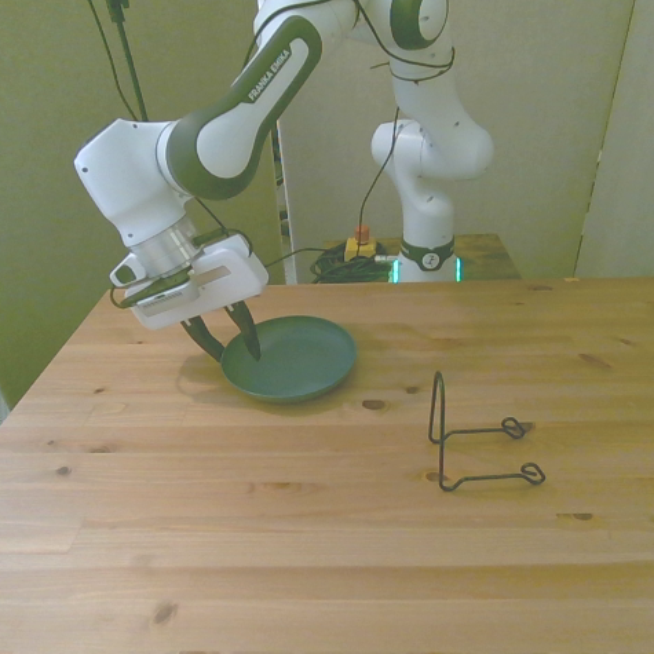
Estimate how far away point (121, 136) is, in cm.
61.7
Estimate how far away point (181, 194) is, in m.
0.680
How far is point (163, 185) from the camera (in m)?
0.655
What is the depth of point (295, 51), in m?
0.638
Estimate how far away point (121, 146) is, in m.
0.615
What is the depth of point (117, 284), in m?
0.709
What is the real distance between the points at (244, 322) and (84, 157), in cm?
27.4
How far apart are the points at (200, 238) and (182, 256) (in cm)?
3.2
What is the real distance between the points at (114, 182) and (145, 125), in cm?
8.4
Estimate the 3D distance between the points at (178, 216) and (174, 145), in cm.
10.8
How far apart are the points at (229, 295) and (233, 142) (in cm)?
20.0
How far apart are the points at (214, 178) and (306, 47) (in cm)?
20.5
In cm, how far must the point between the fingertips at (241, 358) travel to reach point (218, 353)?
3.5
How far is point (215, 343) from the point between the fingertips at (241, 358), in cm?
4.4
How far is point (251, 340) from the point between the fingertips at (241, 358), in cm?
5.0
